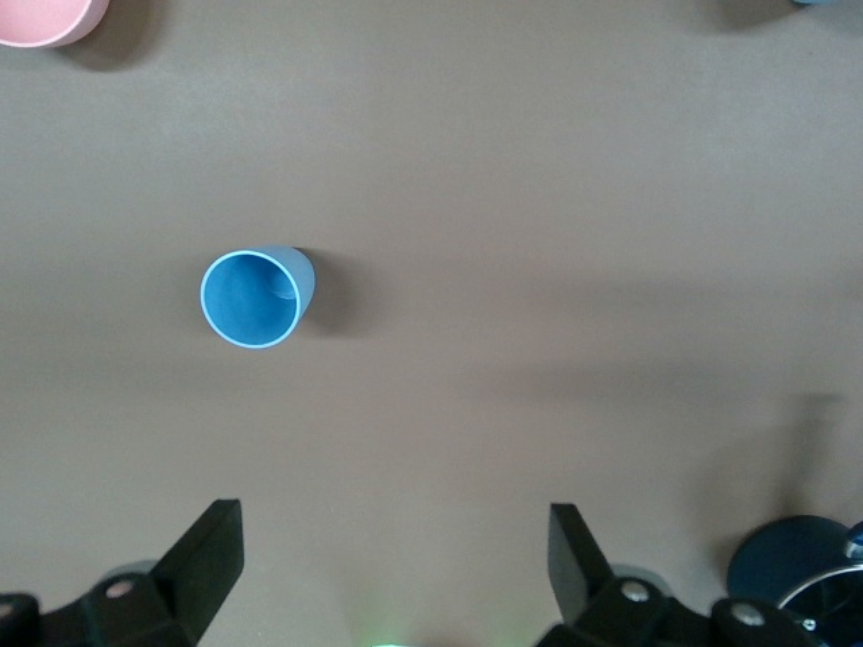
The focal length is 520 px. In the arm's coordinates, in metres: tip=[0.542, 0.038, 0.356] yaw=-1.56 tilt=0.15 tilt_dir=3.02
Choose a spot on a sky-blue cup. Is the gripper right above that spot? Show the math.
Sky-blue cup: at (259, 289)
Where the gripper would land: (426, 292)
Offset right in the image ≈ -0.156 m
Offset up in the image ≈ 0.008 m
Image right, in the arm's axes = (cos(yaw), sin(yaw)) = (cos(-1.56), sin(-1.56)) = (0.011, -1.000)
Image up, in the arm's axes = (-sin(yaw), cos(yaw)) = (1.000, 0.011)
Move = offset right × image right + offset up × image up = -0.156 × (0.011, -1.000) + 0.008 × (1.000, 0.011) = (0.006, 0.156) m
New position = tip + move = (0.542, 0.038) + (0.006, 0.156) = (0.548, 0.194) m
Length of the move = √(0.006² + 0.156²) = 0.156 m
Lined up (within 0.02 m)? 0.156 ≥ 0.02, so no
